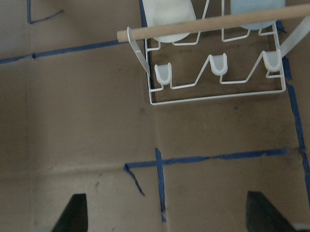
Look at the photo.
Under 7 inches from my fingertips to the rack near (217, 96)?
no
